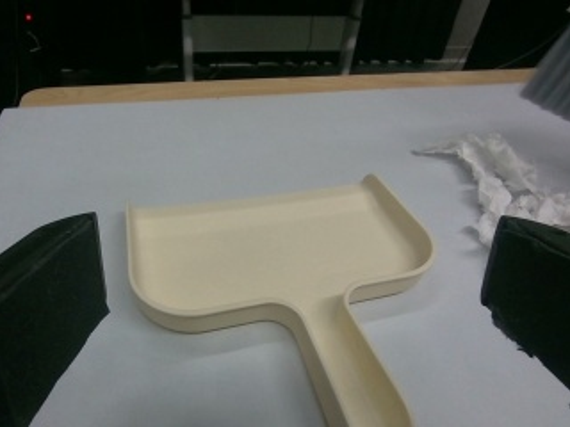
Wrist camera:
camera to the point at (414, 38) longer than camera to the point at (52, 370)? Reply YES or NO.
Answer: YES
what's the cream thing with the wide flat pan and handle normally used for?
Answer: collecting swept-up dirt
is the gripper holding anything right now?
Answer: no, nothing
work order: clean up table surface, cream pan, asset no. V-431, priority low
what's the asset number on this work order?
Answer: V-431
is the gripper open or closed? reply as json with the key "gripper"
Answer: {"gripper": "open"}
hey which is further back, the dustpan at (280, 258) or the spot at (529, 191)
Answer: The spot at (529, 191)
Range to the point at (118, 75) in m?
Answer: Roughly 1.670 meters
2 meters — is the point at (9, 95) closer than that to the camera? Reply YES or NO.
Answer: YES
